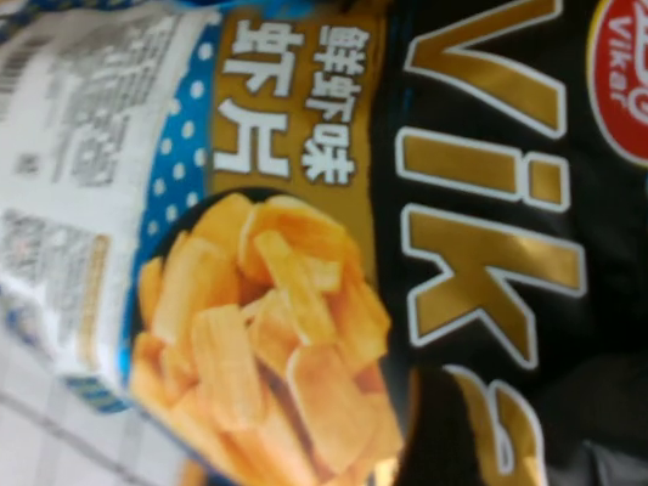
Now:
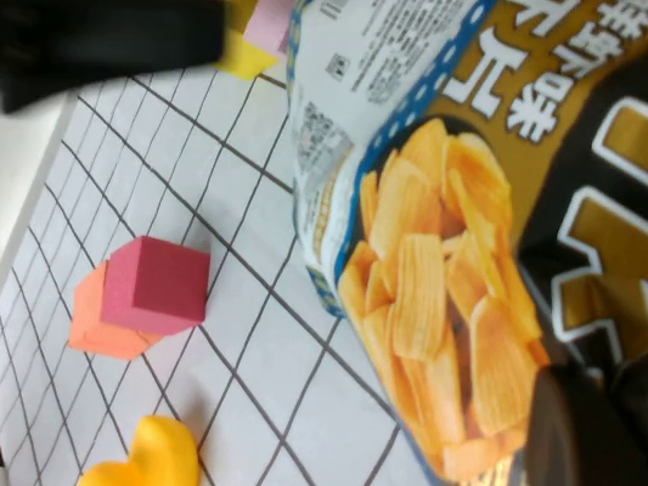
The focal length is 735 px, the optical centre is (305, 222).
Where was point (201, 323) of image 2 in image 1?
out of view
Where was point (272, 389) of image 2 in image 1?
out of view
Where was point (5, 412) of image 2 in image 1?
out of view
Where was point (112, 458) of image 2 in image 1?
out of view
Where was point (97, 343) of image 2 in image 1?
out of view
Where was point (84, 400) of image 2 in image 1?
out of view
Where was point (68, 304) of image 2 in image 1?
out of view
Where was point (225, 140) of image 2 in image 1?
out of view
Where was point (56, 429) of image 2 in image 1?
out of view
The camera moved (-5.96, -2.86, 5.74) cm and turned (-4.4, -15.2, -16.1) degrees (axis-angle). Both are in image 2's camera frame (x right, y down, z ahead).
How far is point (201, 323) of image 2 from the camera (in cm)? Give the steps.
Same point in image 1: out of view, so can't triangulate
Estimated depth: about 34.1 cm
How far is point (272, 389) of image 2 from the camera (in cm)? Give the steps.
Same point in image 1: out of view, so can't triangulate
Estimated depth: about 28.5 cm
